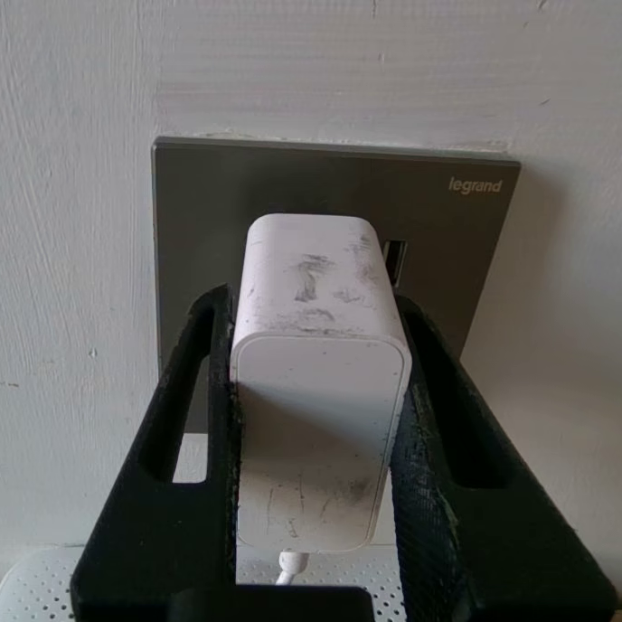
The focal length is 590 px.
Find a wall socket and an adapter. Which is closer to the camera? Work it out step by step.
Wall socket: at (454, 225), depth ≈ 14.8 cm
Adapter: at (316, 381), depth ≈ 10.0 cm
Compare the depths: 10.0 < 14.8
Closer to the camera: adapter
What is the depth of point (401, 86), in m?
0.140
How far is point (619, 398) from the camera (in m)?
0.196
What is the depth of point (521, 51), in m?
0.139
